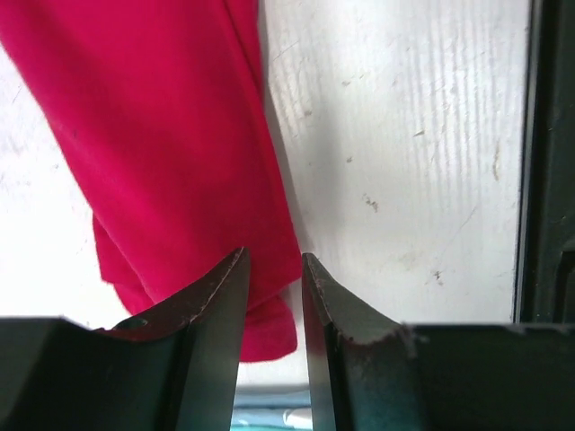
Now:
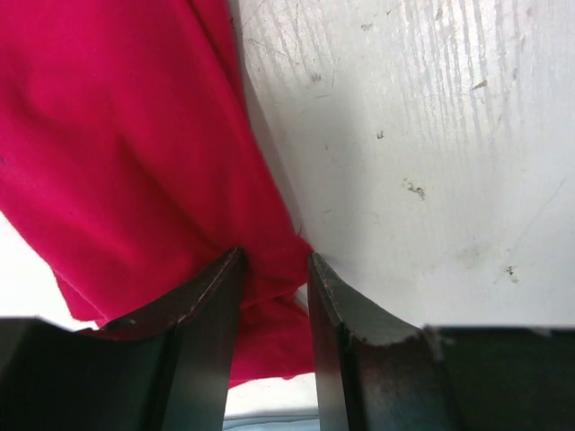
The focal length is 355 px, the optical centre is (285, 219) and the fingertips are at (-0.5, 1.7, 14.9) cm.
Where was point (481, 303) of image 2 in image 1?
[415, 300]
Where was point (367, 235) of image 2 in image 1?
[334, 235]
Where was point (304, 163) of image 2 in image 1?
[292, 174]
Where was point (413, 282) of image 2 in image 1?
[365, 277]
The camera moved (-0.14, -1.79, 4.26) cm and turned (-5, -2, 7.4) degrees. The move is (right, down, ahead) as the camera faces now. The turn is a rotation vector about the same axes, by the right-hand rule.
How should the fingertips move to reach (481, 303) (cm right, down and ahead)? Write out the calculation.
Same point in image 1: (415, 300)
Lens distortion: small
Corrected for the turn = (415, 300) rotated by (5, 2, -7.4) degrees = (435, 251)
Shift in y = 251 − 303 = -52 px
Pixels from centre = 251 − 219 = 32 px
Depth = (focal length × move down − pixels from centre × move ahead) / shift = (355 × (-1.79) − 32 × 4.26) / (-52) = (-635.45 − 136.32) / (-52) = -771.77 / (-52) = 14.8 cm
Right of the camera ≈ 8.3 cm
Down from the camera ≈ 3.6 cm
From the fingertips = (right, down, depth) − fingertips = (8.3, 3.6, 14.8) − (-0.5, 1.7, 14.9) = (8.8, 1.9, -0.1) cm
Between the fingers? no
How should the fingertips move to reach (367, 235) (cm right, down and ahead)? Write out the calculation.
Same point in image 1: (334, 235)
Lens distortion: small
Corrected for the turn = (334, 235) rotated by (5, 2, -7.4) degrees = (346, 197)
Shift in y = 197 − 235 = -38 px
Pixels from centre = 197 − 219 = -22 px
Depth = (focal length × move down − pixels from centre × move ahead) / shift = (355 × (-1.79) − (-22) × 4.26) / (-38) = (-635.45 − (-93.72)) / (-38) = -541.73 / (-38) = 14.3 cm
Right of the camera = (x − centre x) × depth / focal length = (367 − 285) × 14.3 / 355 = 3.3 cm
Down from the camera = (y − centre y) × depth / focal length = (235 − 219) × 14.3 / 355 = 0.6 cm
From the fingertips = (right, down, depth) − fingertips = (3.3, 0.6, 14.3) − (-0.5, 1.7, 14.9) = (3.8, -1.1, -0.6) cm
Between the fingers? maybe
